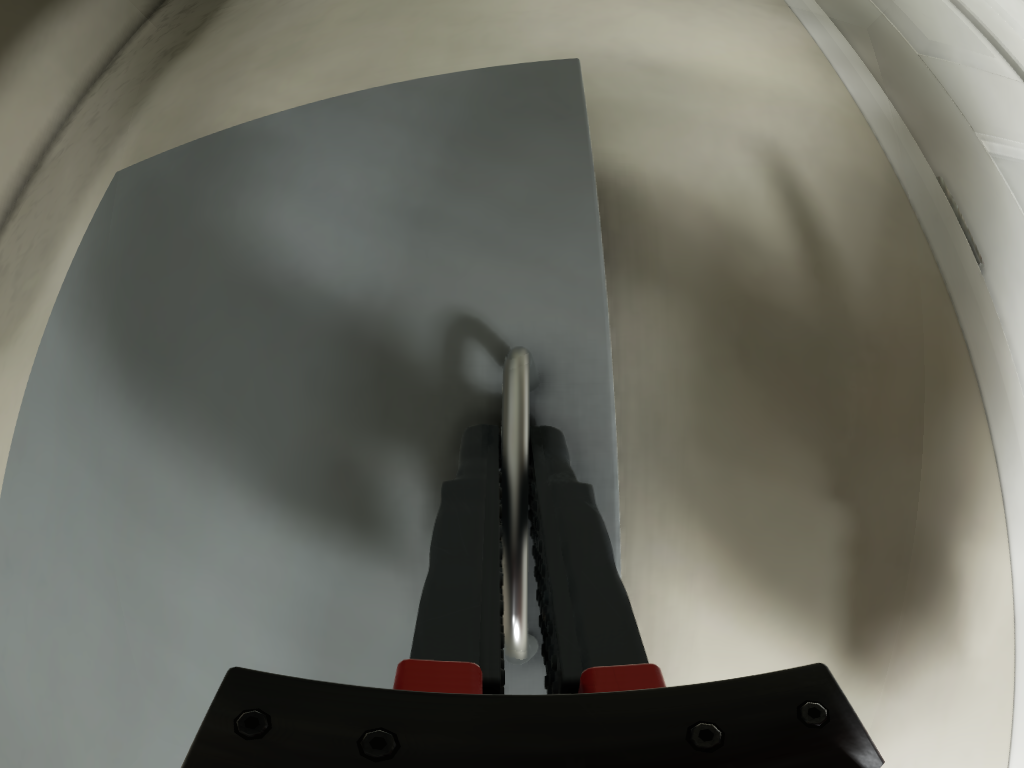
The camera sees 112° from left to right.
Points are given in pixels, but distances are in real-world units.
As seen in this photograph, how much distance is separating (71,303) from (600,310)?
1.088 ft

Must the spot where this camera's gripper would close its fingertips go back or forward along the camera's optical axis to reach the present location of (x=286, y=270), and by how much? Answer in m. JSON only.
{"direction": "forward", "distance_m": 0.060}

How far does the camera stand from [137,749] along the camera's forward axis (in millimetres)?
147

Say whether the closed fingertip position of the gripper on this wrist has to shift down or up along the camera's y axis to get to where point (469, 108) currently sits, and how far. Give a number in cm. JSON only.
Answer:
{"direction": "up", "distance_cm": 16.7}

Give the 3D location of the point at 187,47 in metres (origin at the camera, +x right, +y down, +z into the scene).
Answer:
(-0.521, -0.540, 0.608)

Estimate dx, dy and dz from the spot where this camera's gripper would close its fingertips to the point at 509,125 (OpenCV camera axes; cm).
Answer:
(-0.1, -15.0, 7.4)

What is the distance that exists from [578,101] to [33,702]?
435mm

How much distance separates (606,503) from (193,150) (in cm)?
34.5

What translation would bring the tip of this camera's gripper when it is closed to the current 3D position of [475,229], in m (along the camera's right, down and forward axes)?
(-0.016, -0.086, 0.049)

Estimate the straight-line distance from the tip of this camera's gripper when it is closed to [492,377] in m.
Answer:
0.032

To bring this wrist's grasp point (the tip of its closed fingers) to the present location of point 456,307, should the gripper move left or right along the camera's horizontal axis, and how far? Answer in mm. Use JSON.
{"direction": "left", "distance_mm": 22}

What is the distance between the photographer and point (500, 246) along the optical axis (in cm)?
21.1

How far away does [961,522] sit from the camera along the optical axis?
0.709 feet

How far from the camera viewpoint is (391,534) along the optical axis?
0.562 ft

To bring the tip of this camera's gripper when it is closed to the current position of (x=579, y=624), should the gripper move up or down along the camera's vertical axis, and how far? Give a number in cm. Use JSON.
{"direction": "down", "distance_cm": 1.9}

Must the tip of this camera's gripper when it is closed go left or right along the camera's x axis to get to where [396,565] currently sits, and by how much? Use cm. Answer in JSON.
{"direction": "left", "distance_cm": 3.9}

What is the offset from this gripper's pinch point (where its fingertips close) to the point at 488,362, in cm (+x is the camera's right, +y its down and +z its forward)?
(-0.9, -2.9, 2.4)

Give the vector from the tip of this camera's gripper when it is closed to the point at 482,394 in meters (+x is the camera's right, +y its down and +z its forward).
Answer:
(-0.011, -0.017, 0.019)

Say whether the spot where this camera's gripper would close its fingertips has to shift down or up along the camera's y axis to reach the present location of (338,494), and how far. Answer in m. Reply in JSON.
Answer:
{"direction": "down", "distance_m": 0.019}

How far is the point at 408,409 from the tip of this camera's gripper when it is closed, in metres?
0.045
